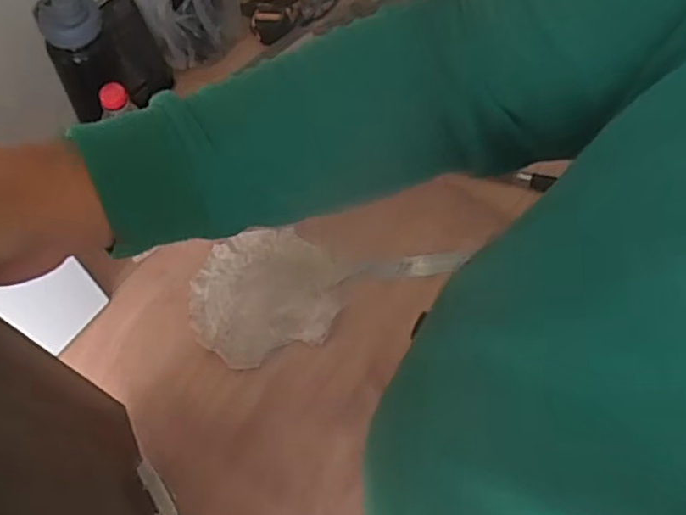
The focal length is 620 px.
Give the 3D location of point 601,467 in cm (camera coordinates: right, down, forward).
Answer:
(8.0, 6.6, 21.5)

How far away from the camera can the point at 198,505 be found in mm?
641

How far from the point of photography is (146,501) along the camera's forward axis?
0.559m

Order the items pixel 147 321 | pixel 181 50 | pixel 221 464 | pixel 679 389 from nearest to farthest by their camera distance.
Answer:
pixel 679 389 < pixel 221 464 < pixel 147 321 < pixel 181 50

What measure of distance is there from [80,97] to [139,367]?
34.9 cm

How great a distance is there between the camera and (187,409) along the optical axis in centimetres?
69.1

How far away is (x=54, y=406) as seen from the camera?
1.453 ft

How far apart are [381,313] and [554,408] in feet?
1.701

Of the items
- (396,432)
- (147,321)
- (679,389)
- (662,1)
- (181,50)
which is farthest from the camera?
(181,50)

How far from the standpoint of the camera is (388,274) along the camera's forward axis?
800mm

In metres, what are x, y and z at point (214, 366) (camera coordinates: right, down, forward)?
(-0.153, 0.128, 0.713)

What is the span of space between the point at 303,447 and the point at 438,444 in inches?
16.01

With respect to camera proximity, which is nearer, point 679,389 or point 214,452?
point 679,389

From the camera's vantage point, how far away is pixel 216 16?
84.6 centimetres

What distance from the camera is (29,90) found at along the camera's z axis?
705 millimetres

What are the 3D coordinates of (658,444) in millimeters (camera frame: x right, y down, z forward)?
(89, 54, 199)

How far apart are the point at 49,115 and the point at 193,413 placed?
413 mm

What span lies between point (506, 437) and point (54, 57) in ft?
2.132

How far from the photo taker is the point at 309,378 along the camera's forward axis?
2.331ft

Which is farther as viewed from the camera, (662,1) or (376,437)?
(376,437)

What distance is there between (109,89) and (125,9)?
0.603ft

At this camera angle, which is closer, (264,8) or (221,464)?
(221,464)

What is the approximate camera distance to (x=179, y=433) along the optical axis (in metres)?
0.675
